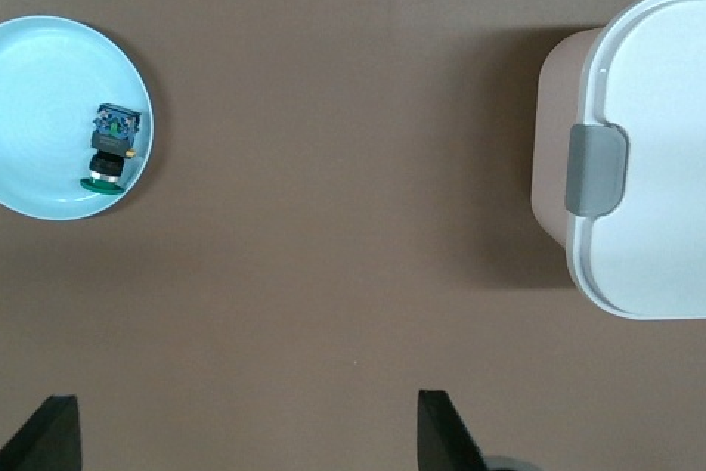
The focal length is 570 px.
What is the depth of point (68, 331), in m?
0.579
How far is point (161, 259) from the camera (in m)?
0.563
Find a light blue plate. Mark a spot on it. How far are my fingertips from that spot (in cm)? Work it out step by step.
Where the fingertips would meet: at (252, 402), depth ≈ 16.4 cm
Light blue plate: at (28, 84), depth ≈ 52.0 cm
Ahead = object depth − fingertip depth = 52.0 − 16.4 = 35.6 cm
Right of the fingertips ≈ -22.6 cm
Down from the fingertips ≈ -15.5 cm
Total distance = √(ahead² + right² + down²) = √(35.6² + (-22.6)² + (-15.5)²) = 44.9 cm
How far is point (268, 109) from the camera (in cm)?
53.0
